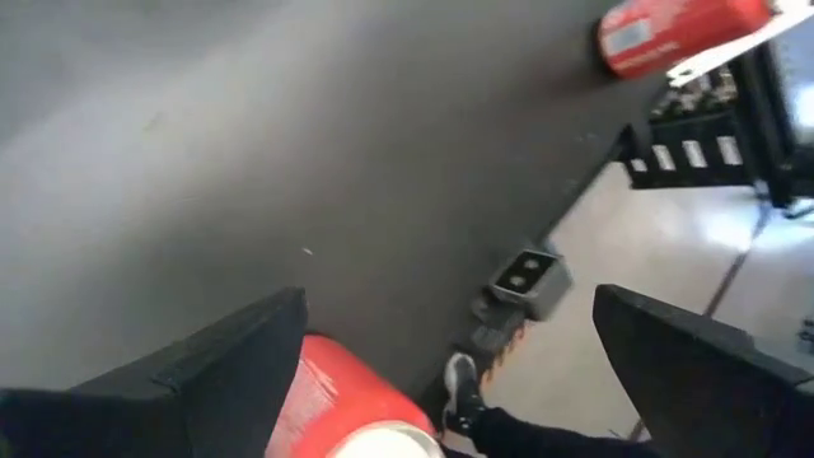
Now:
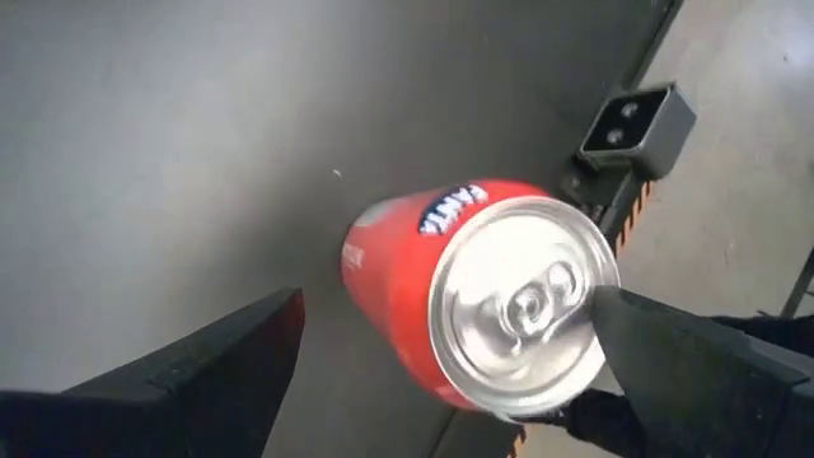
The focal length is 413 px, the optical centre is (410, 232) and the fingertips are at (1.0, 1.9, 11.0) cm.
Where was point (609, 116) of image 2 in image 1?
[517, 264]
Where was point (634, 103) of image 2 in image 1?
[535, 260]
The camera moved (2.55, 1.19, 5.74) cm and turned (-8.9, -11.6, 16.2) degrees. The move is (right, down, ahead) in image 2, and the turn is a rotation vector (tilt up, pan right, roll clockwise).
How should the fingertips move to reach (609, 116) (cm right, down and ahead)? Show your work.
In image 1: (517, 264)
Lens distortion: small
Without the rotation = (517, 264) rotated by (8.9, 11.6, -16.2) degrees = (608, 154)
Shift in y = 154 - 116 = 38 px
Pixels from centre = 154 - 232 = -78 px
Depth = (focal length · move down - pixels from centre · move ahead) / shift = (413 · 1.19 - (-78) · 5.74) / 38 = (491.47 - (-447.72)) / 38 = 939.19 / 38 = 24.7 cm
Right of the camera = (x - centre x) · depth / focal length = (609 - 410) · 24.7 / 413 = 11.9 cm
Down from the camera = (y - centre y) · depth / focal length = (116 - 232) · 24.7 / 413 = -6.9 cm
From the fingertips = (right, down, depth) - fingertips = (11.9, -6.9, 24.7) - (1.0, 1.9, 11.0) = (10.9, -8.8, 13.7) cm
Between the fingers? no
